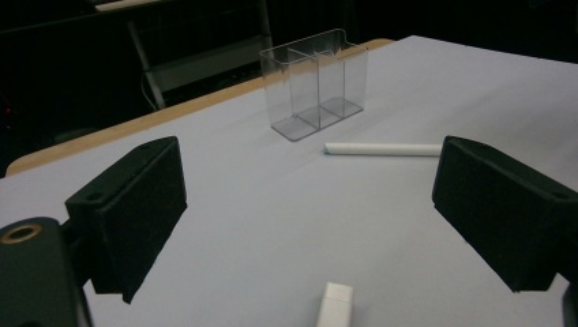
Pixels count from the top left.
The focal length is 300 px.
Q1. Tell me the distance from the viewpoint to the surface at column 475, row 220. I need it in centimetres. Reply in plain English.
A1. About 7.9 centimetres.

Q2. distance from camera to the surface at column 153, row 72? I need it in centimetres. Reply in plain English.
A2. Its depth is about 161.8 centimetres.

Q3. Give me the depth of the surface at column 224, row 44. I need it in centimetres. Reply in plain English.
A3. The surface at column 224, row 44 sits about 201.4 centimetres away.

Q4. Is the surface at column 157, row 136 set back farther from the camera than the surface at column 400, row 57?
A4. No

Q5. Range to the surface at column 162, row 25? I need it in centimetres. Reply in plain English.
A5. Estimated at 176.2 centimetres.

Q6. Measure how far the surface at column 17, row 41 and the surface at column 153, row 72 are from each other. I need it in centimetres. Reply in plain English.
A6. Best guess: 79.8 centimetres.

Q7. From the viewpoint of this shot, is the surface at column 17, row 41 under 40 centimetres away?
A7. No

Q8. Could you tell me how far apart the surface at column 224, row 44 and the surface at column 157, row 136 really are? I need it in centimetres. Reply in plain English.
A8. I'd say 178.6 centimetres.

